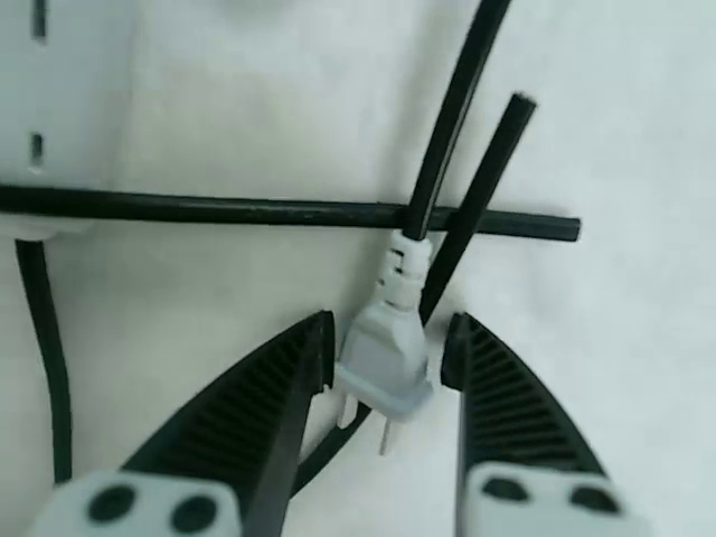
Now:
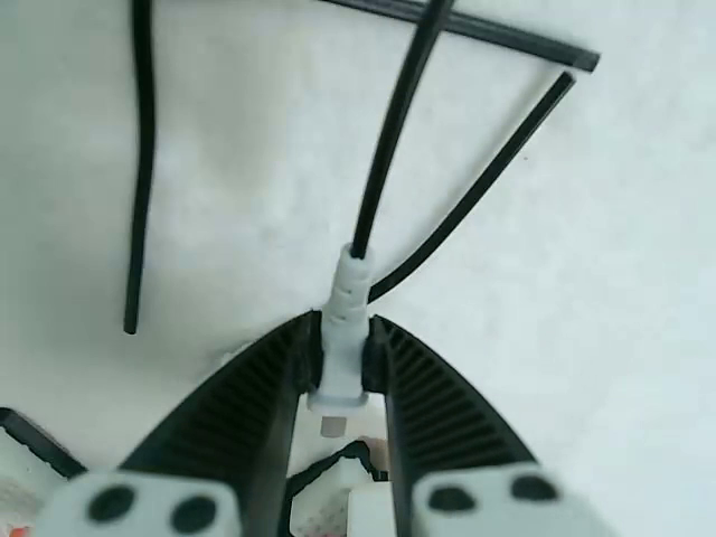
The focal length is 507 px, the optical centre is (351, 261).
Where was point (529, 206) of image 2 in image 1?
hidden
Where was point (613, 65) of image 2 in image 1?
[602, 240]
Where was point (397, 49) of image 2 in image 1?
[331, 255]
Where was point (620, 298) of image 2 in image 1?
[686, 502]
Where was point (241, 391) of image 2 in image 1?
on the gripper
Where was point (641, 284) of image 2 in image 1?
[710, 483]
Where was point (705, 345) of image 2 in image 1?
out of view
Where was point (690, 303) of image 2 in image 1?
out of view
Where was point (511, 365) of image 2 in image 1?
out of view
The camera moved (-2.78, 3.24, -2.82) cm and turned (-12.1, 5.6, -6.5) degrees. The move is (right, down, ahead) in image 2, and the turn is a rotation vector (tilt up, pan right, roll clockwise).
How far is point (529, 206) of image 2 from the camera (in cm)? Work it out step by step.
In image 1: hidden, so can't triangulate
Estimated depth ≈ 17.4 cm
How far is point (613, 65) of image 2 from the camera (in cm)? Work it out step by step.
In image 1: (602, 240)
Lens distortion: small
Without the rotation = (602, 240) rotated by (12.1, -5.6, 6.5) degrees = (555, 159)
Parallax in y = 159 - 65 = 94 px
Pixels from centre = 159 - 261 = -102 px
Depth = (focal length * move down - pixels from centre * move ahead) / parallax = (507 * 3.24 - (-102) * (-2.82)) / 94 = (1642.68 - 287.64) / 94 = 1355.04 / 94 = 14.4 cm
